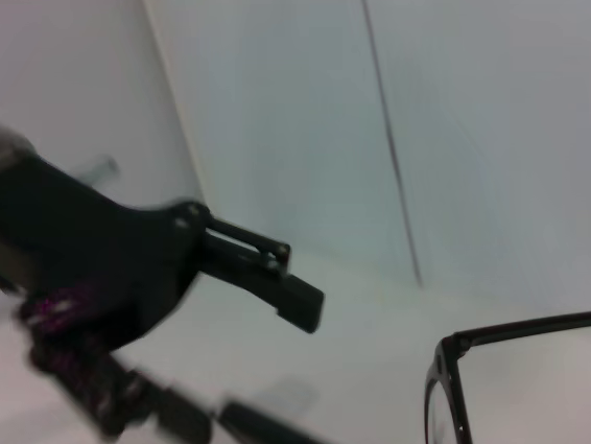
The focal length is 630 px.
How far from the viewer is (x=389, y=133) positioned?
1.887 feet

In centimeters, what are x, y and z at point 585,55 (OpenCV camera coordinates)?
(18.8, -10.8, 40.9)

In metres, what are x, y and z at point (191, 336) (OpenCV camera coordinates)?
(-0.107, 0.119, 0.657)

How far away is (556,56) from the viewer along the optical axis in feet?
1.394

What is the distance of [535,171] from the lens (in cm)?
47.0

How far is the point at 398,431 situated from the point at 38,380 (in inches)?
14.86

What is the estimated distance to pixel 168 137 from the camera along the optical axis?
0.864 meters

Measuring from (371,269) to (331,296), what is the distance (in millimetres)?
54

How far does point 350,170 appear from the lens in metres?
0.641

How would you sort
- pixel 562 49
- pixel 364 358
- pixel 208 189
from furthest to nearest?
pixel 208 189
pixel 364 358
pixel 562 49

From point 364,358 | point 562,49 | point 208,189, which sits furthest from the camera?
point 208,189

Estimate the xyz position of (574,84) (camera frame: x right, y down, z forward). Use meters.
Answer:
(0.187, -0.092, 0.421)

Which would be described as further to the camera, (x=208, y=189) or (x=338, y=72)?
(x=208, y=189)

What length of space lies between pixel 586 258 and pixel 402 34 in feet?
0.754

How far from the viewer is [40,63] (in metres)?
0.750

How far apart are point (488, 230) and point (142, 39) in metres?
0.514

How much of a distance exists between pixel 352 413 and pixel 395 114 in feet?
0.846

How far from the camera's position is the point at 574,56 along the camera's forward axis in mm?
415

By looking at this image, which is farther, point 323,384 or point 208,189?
point 208,189

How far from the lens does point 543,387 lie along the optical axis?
48.0 cm

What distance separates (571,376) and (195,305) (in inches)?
15.87

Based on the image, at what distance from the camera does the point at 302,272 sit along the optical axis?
74.2 cm
